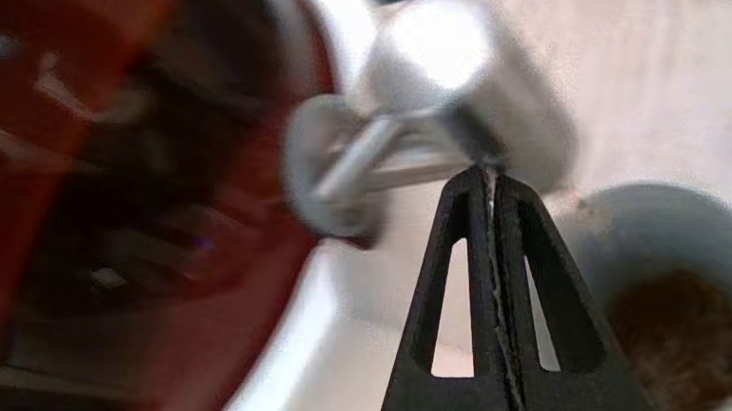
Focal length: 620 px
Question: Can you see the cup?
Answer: yes

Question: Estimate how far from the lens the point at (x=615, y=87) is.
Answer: It's about 14.9 inches away.

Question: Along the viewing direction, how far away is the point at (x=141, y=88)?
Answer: That's 5.3 inches.

